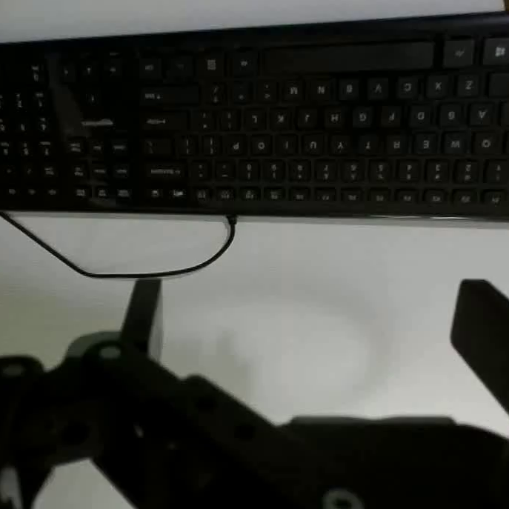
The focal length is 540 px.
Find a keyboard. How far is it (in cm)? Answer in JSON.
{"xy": [378, 117], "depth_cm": 37.9}
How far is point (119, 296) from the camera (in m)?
0.511
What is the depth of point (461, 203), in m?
0.382
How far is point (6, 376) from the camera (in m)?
0.104
